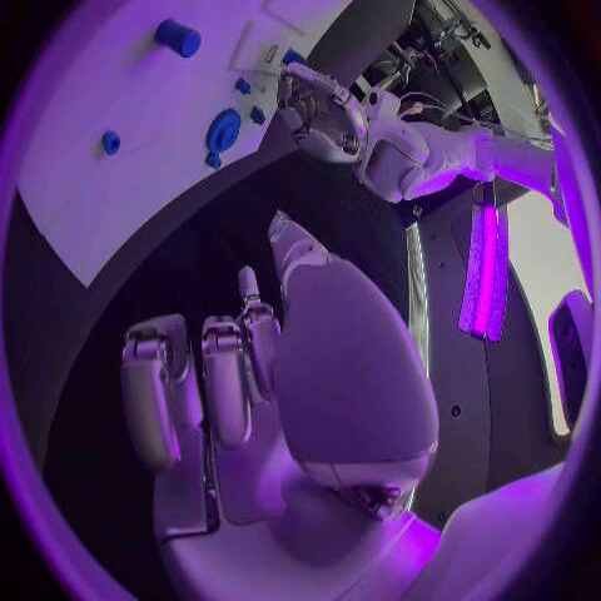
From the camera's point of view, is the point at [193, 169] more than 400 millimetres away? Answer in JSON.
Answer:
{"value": false}
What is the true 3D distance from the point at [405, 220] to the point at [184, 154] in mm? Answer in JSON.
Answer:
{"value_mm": 3200}
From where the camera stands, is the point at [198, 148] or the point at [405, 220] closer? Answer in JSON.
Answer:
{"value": "point at [198, 148]"}
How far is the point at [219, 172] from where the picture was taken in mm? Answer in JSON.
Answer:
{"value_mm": 306}
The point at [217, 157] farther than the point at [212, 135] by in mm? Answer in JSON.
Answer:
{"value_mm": 42}
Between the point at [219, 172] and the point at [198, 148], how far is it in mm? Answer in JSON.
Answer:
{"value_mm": 143}
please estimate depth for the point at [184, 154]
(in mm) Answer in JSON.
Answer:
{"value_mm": 162}
